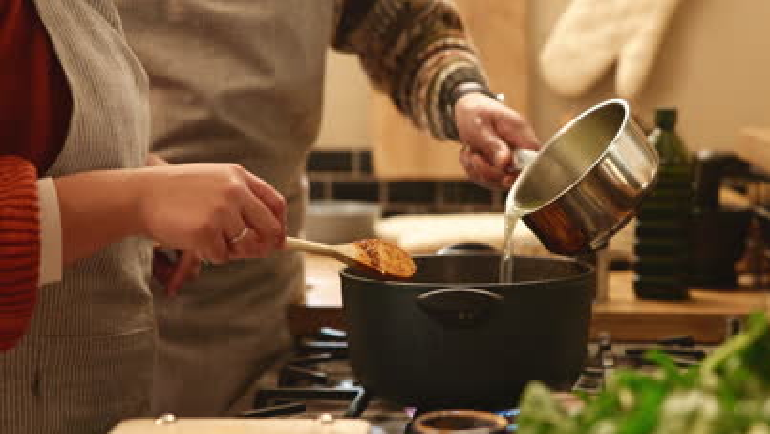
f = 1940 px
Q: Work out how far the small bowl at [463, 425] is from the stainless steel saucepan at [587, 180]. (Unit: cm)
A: Roughly 34.4 cm.
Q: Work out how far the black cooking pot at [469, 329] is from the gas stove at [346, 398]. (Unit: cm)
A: Roughly 25.1 cm.
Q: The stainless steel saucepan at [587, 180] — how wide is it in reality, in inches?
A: Roughly 5.8 in.
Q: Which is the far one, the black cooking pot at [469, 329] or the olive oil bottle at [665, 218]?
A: The olive oil bottle.
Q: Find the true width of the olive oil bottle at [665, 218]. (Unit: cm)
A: Roughly 6.5 cm.
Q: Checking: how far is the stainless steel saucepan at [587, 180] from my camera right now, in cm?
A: Roughly 186.7 cm.
